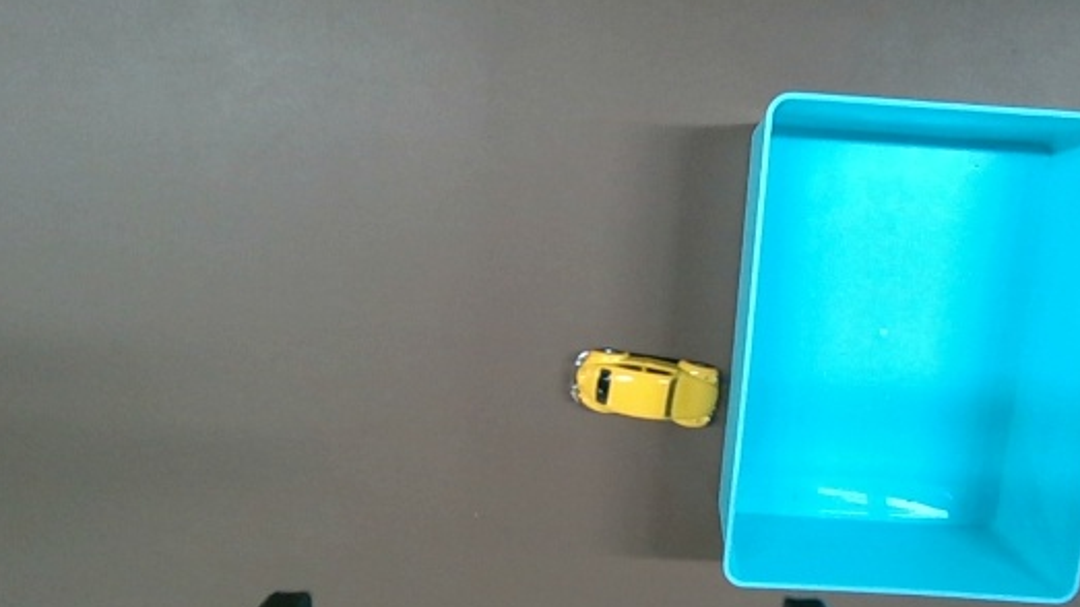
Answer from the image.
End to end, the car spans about 0.110m.
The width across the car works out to 0.046m.
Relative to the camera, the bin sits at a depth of 0.613m.
